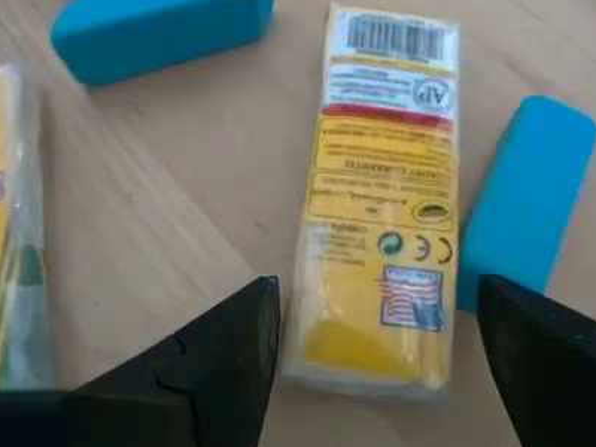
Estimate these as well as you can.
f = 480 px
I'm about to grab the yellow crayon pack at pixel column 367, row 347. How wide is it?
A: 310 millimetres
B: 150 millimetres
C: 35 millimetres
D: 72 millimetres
C
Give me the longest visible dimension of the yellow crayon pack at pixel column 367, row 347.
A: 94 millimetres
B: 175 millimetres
A
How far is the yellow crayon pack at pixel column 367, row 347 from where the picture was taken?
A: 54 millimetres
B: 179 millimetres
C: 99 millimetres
C
